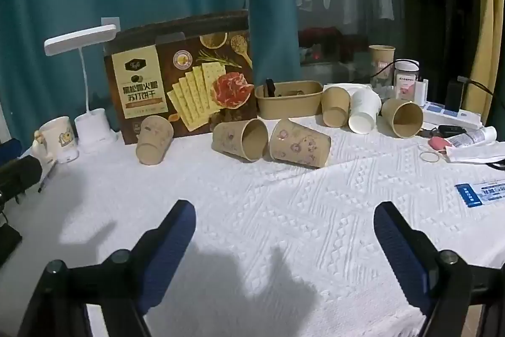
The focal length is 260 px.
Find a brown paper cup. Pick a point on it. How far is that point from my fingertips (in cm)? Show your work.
Where the fingertips would meet: pixel (284, 203), depth ≈ 12.9 cm
Brown paper cup: pixel (296, 143), depth ≈ 40.8 cm
Forward = object depth - fingertip depth = 40.8 - 12.9 = 27.9 cm
Right of the fingertips ≈ 2.2 cm
Down from the fingertips ≈ -1.8 cm
Total distance = √(forward² + right² + down²) = √(27.9² + 2.2² + (-1.8)²) = 28.0 cm
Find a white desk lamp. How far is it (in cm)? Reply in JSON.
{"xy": [95, 132], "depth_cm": 53.4}
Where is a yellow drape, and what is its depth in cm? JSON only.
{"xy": [486, 73], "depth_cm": 74.4}
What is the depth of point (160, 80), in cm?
50.5
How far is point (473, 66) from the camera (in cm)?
75.3
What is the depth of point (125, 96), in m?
0.500
